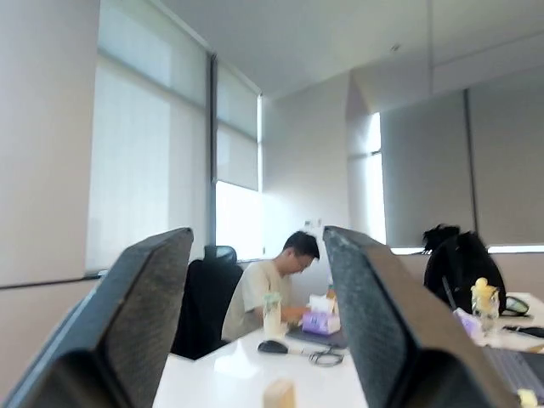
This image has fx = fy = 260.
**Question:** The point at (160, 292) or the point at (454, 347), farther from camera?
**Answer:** The point at (160, 292)

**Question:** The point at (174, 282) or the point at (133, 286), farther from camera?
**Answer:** The point at (174, 282)

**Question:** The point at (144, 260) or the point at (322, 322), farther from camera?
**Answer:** The point at (322, 322)

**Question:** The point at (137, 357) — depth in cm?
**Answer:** About 6.2 cm

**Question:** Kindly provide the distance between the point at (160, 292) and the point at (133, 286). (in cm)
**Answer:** About 1.2 cm

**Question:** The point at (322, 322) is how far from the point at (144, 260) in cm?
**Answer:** About 79.9 cm

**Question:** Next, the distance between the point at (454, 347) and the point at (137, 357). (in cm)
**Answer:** About 6.9 cm

